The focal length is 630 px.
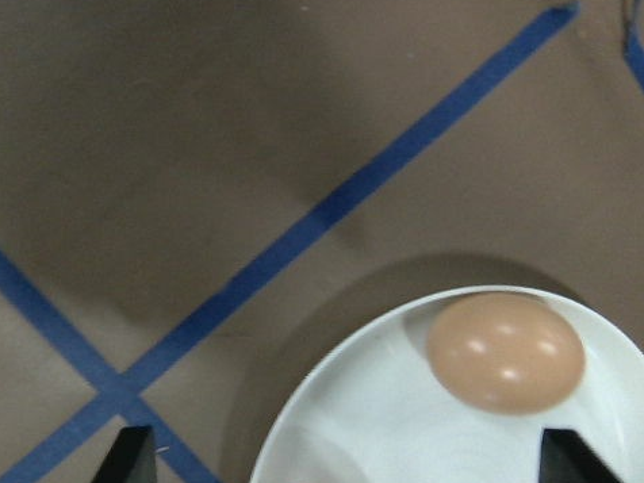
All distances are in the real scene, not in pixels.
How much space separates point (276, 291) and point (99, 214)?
0.069m

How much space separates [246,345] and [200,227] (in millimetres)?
47

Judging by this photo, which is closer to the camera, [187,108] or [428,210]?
[187,108]

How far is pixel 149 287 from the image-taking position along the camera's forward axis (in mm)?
219

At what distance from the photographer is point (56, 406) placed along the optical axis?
0.704ft

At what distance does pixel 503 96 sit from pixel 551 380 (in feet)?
0.355

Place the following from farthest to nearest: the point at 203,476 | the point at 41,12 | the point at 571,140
the point at 571,140 → the point at 203,476 → the point at 41,12

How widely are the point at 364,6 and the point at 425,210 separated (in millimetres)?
79

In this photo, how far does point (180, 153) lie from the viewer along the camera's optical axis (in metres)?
0.217

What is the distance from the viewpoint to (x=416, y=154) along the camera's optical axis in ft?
0.789

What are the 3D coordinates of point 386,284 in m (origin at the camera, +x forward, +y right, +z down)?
(0.243, 0.025, 0.017)

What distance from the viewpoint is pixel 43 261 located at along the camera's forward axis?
0.683ft

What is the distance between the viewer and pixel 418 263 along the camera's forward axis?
0.807ft

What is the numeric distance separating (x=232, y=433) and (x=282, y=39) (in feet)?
0.478

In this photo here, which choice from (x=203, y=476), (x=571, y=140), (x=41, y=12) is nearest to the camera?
(x=41, y=12)

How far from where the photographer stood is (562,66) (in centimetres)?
25.4

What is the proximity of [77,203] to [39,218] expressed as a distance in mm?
13

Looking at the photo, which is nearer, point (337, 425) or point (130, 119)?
point (130, 119)

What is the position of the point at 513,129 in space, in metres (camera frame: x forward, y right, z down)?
(0.251, 0.075, -0.044)

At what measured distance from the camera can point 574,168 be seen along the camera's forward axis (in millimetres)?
260

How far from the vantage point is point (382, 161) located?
23.7 cm

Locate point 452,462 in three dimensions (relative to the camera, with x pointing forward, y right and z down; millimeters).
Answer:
(255, 52, 88)

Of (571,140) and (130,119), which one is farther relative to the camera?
(571,140)
